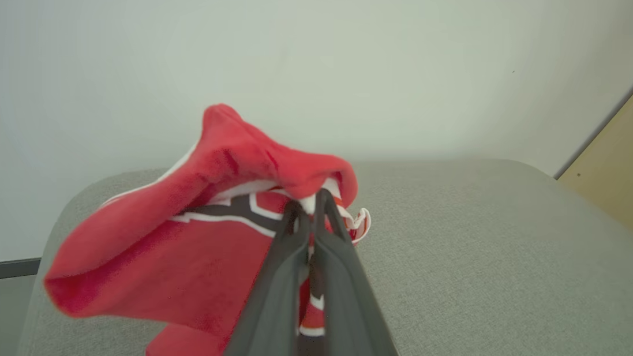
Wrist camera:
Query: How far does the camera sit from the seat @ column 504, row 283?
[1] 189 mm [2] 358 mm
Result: [2] 358 mm
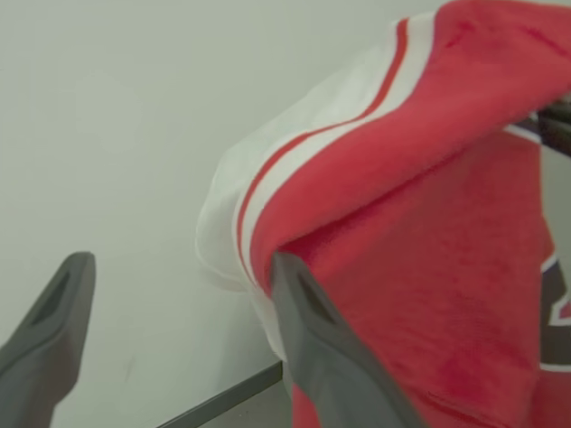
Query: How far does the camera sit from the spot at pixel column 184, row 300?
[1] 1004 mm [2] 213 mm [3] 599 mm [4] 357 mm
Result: [3] 599 mm
